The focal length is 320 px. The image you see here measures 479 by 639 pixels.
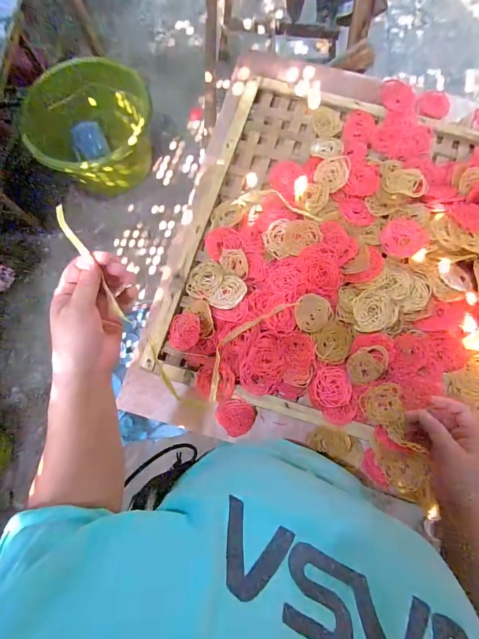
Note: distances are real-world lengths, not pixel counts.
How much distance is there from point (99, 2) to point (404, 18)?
58.92 inches

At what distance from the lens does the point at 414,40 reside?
63.71 inches

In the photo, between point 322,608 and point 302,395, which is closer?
point 322,608

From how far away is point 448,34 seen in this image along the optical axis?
1.549m

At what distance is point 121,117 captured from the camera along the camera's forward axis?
1.399m

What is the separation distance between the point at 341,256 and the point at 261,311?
159 mm

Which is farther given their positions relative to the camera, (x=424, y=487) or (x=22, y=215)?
(x=22, y=215)

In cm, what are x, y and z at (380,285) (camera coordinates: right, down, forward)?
(22.2, -5.3, 50.2)

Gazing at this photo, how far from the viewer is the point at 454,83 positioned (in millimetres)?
1545

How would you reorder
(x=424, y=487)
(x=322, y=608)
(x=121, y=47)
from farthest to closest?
(x=121, y=47), (x=424, y=487), (x=322, y=608)

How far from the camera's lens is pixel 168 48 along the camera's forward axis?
162.2 cm

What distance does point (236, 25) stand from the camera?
141.4 cm

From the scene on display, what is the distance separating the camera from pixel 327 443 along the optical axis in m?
0.506

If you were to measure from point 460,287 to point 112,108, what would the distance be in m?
1.502

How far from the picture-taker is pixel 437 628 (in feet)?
0.725

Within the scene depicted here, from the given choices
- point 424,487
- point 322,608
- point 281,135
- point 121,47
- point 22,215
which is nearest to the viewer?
point 322,608

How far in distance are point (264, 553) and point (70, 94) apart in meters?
1.601

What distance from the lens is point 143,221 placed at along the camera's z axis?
57.30 inches

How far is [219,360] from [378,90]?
0.628 m

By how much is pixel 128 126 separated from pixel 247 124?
1075mm

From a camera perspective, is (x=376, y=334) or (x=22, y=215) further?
(x=22, y=215)

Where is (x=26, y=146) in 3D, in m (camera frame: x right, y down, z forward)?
(-0.789, -0.637, 1.175)

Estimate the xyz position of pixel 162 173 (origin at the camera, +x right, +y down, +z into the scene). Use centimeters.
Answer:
(-36.3, -68.7, 149.4)
